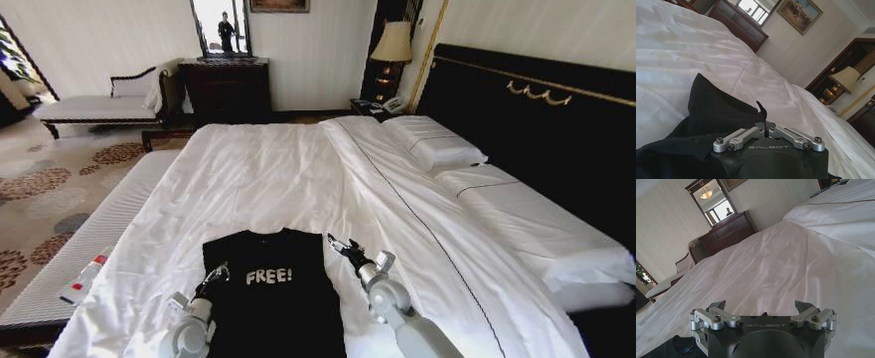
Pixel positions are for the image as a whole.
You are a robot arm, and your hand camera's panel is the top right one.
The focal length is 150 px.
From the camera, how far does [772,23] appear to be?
3.226 meters

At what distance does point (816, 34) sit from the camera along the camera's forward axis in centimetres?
329.8

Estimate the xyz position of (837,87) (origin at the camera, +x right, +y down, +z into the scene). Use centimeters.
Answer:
(133.2, -6.2, 239.1)

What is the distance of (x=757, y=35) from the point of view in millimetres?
2883

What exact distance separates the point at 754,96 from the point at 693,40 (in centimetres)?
30.7

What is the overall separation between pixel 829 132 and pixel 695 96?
0.923 meters

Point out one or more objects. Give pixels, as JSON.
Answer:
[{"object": "black fabric", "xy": [711, 112]}]

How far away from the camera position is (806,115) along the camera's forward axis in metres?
0.840

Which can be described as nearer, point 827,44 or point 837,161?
point 837,161

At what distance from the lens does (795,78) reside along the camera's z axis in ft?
12.037

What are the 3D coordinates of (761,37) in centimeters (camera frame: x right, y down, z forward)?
(11.6, -106.7, 289.4)

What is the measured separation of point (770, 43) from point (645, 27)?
3208 mm

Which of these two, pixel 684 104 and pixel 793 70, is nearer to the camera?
pixel 684 104

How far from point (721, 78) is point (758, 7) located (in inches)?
125.02

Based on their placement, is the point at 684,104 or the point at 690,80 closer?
the point at 684,104

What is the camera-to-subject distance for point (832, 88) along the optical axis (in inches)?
95.55

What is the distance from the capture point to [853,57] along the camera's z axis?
3.260 meters

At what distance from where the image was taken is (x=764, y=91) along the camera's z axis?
0.657 m
